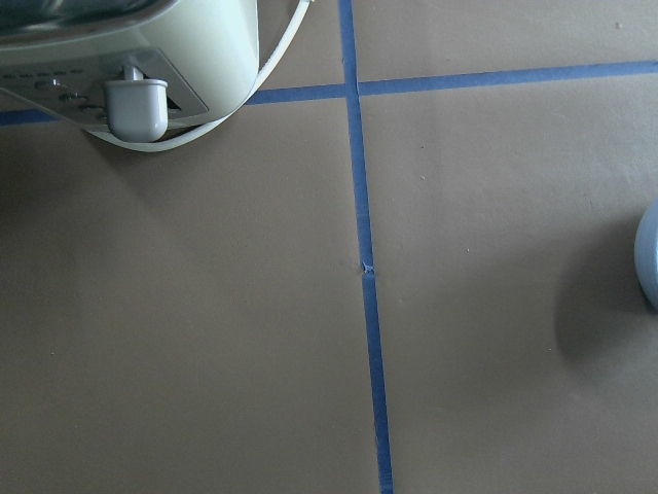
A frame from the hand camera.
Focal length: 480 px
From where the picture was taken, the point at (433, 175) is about 35.9 cm away.
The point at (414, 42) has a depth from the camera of 35.6 cm.
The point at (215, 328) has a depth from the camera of 35.6 cm.
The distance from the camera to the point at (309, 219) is 35.6 cm.
